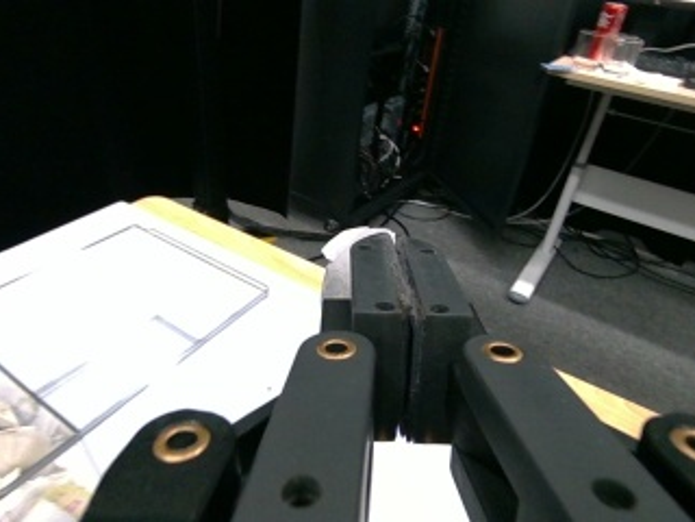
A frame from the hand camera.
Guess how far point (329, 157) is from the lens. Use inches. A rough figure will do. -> 64 in
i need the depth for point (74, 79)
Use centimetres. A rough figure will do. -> 122 cm
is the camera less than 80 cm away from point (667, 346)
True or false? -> False
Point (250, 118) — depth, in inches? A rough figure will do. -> 59 in
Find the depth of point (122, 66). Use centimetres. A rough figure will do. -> 131 cm
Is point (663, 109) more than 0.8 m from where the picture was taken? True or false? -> True
